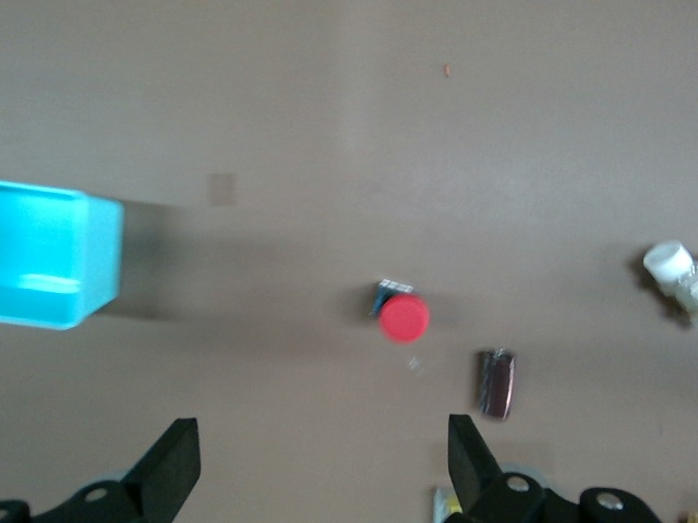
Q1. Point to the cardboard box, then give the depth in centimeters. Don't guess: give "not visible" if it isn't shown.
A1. not visible

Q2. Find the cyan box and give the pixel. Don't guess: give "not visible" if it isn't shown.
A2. 56,255

